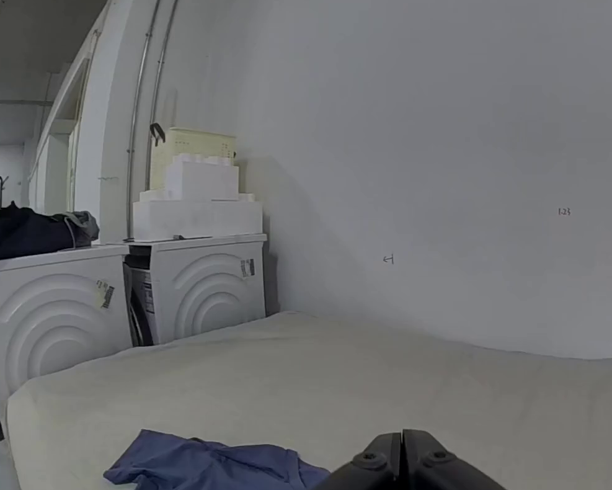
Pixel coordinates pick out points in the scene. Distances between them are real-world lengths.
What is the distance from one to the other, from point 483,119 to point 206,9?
215.2cm

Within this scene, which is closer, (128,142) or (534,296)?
(534,296)

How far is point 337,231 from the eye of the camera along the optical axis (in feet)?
4.935

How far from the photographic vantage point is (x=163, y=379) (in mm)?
857

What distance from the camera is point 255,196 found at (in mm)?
1867

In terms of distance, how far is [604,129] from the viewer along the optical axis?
2.557 ft

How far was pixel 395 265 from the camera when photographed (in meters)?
1.318

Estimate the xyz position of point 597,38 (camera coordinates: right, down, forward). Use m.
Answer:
(0.882, -0.738, 0.758)

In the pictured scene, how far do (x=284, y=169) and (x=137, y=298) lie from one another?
883mm

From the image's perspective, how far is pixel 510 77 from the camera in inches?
38.65

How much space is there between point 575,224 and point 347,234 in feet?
2.901

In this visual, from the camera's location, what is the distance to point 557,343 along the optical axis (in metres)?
0.897

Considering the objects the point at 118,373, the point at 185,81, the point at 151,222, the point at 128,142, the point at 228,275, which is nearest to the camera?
the point at 118,373

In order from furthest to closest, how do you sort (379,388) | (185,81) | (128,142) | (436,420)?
(185,81)
(128,142)
(379,388)
(436,420)

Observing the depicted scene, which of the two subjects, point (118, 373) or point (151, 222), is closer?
point (118, 373)

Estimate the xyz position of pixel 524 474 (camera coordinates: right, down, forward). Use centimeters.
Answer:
(31.9, 36.0, 39.1)

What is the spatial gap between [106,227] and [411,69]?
69.93 inches

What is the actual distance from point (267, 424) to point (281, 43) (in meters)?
1.802

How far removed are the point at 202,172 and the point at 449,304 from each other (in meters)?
1.116

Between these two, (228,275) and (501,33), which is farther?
(228,275)

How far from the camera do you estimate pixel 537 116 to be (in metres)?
0.928

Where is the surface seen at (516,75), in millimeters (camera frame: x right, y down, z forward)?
(667, -604, 965)

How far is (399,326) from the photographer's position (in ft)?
4.295
